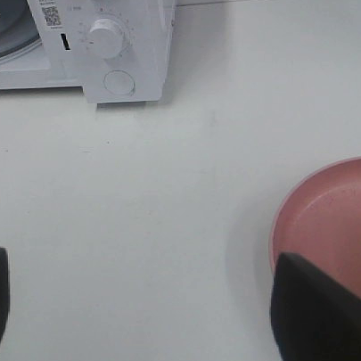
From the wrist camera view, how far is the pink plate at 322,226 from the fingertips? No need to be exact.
Roughly 30 cm.
